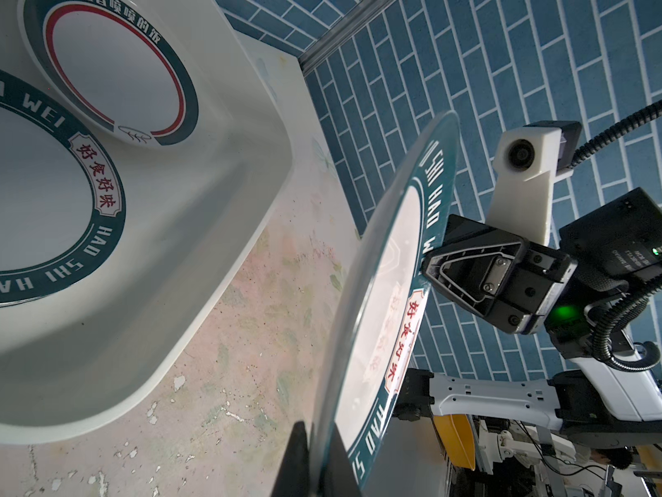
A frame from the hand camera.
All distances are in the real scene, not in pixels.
How far are the spot at <540, 314> and the spot at <493, 23> from each other?
Answer:
around 0.65 meters
Is the spot at <481, 193> nearer than 0.3 meters to the camera or not? Return a boolean.
Answer:
false
Can you tell me which is farther away, the spot at <65, 437> or the spot at <493, 23>?
Answer:
the spot at <493, 23>
